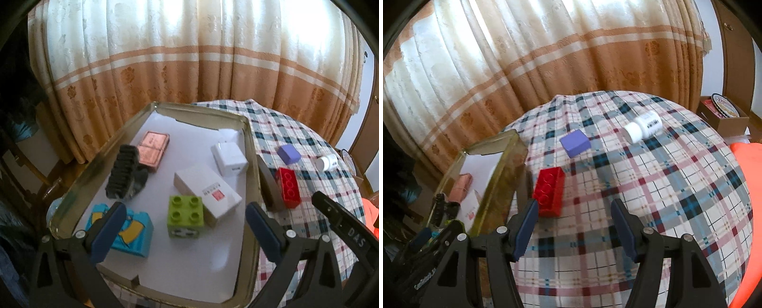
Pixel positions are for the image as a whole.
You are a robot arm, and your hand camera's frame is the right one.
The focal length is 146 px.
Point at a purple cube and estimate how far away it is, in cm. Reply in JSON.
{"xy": [575, 143], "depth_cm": 21.7}
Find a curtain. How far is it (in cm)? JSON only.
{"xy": [548, 59], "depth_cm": 41.8}
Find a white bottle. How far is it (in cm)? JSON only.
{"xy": [643, 126], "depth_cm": 17.9}
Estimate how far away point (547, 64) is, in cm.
43.1
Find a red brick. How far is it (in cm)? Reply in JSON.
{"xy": [549, 193], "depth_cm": 16.6}
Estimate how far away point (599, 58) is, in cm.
43.8
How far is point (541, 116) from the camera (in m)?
0.353
